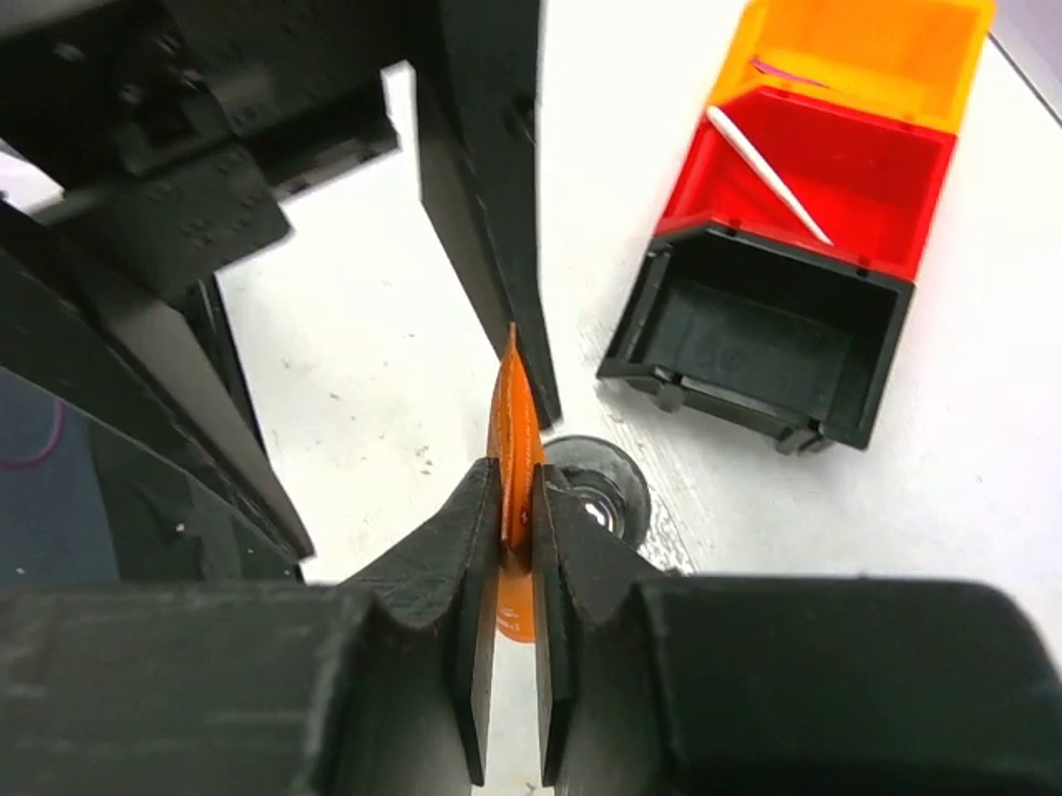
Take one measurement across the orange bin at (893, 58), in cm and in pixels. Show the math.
True span ≈ 17.4 cm
Opposite edges: (736, 38), (975, 67)
Span in the image = sqrt((975 - 736)^2 + (67 - 38)^2) = 241 px
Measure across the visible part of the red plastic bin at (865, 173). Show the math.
True span ≈ 17.6 cm
Opposite edges: (688, 154), (931, 216)
Span in the image = sqrt((931 - 688)^2 + (216 - 154)^2) = 251 px
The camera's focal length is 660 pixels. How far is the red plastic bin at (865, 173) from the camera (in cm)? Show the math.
Depth = focal length * true span / span in the image = 660 * 17.6 / 251 = 46.3 cm
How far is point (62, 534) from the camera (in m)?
0.52
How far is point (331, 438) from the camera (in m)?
0.52
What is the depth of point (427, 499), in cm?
49.7
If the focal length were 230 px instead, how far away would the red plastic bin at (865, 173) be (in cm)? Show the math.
Depth = focal length * true span / span in the image = 230 * 17.6 / 251 = 16.1 cm
